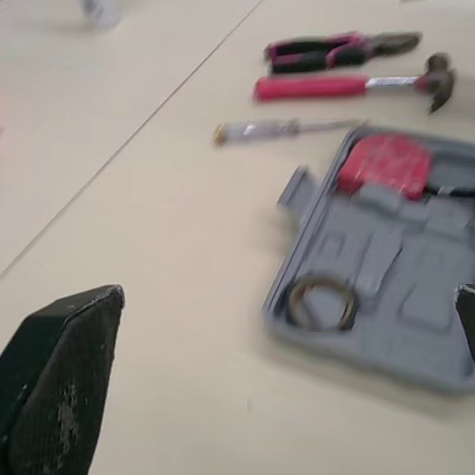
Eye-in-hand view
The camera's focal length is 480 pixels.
How long is the pliers at (302, 54) at its longest point (inches)?
Approx. 6.1 inches
How much distance lies between the pliers at (302, 54) and the hammer at (436, 82), point to point (inches)?
Approx. 5.3 inches
Camera distance of the hammer at (436, 82) (inches)?
Approx. 16.5 inches
Tell me how far into the scene the pliers at (302, 54) sits, measured from the camera. Report lengths in inches.
Approx. 18.7 inches
